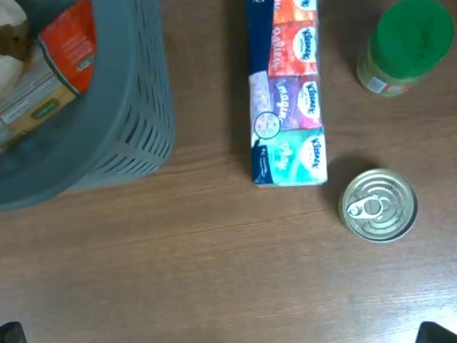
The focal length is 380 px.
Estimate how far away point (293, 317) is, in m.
0.424
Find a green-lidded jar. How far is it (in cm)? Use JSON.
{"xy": [412, 39], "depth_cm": 33.4}
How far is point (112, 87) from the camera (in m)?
0.160
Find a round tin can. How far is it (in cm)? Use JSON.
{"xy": [379, 203], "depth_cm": 38.5}
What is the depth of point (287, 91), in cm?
37.1
